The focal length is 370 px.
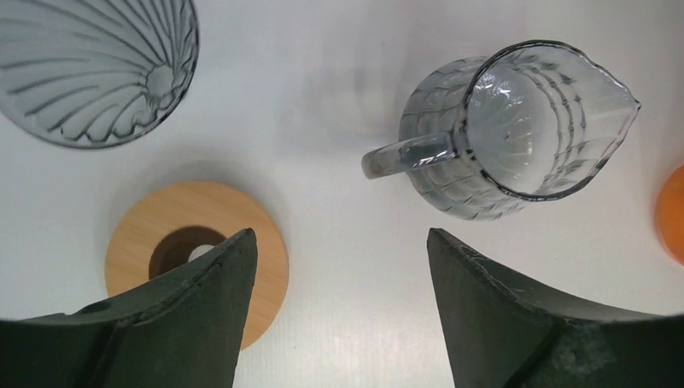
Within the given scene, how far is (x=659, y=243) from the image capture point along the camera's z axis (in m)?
0.27

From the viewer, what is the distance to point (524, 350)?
2.77 inches

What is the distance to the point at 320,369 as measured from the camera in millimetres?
270

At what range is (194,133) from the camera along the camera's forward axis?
0.27 metres

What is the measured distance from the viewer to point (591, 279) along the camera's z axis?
271 mm

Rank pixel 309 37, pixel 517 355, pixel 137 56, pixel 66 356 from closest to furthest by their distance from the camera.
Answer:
pixel 66 356 < pixel 517 355 < pixel 137 56 < pixel 309 37

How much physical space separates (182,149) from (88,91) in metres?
0.07

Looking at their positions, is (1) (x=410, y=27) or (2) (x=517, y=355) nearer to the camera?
(2) (x=517, y=355)

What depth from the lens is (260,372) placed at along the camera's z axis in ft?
0.89

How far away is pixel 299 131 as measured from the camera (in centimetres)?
26.6

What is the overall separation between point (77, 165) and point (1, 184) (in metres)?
0.06

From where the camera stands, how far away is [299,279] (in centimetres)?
26.8

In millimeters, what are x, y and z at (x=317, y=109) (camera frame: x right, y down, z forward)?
(-18, -61, 266)

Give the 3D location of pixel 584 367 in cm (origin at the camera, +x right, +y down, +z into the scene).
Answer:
(3.7, 2.6, 5.5)

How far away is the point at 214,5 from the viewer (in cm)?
26.3

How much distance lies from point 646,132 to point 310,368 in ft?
1.00

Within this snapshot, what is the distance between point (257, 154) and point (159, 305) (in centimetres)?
19.8

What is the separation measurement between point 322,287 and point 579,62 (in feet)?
0.68

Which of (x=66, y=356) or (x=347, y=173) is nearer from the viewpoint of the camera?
(x=66, y=356)

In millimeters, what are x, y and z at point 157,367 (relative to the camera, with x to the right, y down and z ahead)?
(-36, 34, 72)

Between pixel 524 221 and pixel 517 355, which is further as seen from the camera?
pixel 524 221

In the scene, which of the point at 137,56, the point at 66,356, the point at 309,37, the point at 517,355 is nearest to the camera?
the point at 66,356

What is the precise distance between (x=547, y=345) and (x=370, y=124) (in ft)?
0.72
